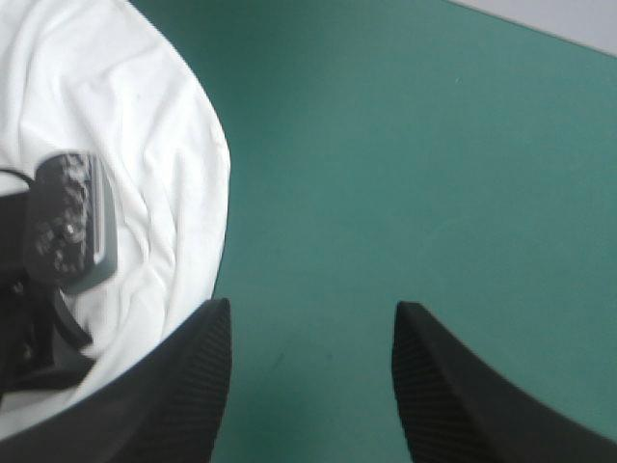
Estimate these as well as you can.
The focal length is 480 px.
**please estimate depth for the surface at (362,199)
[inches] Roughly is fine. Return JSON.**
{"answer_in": 16}

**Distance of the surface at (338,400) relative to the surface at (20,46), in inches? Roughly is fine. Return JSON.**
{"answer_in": 15}

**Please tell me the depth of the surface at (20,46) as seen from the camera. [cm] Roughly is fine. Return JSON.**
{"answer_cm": 41}

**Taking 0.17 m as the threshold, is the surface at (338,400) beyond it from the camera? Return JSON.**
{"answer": true}

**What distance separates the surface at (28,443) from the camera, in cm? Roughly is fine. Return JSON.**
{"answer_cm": 6}

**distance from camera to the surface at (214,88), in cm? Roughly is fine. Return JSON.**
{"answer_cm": 42}

